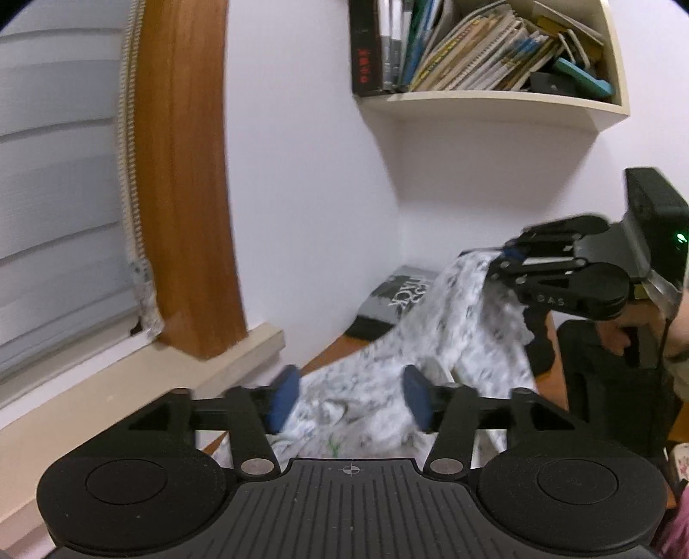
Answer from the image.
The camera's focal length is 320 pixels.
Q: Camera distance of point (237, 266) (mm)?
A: 368 mm.
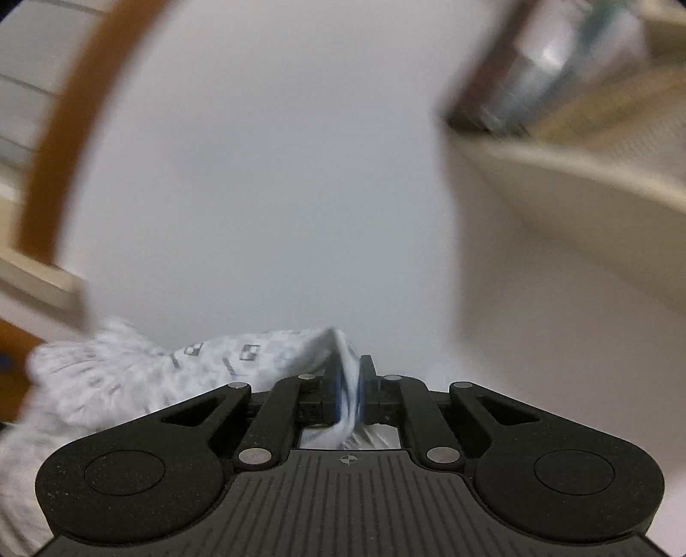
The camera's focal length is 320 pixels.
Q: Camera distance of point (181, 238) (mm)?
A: 325 mm.
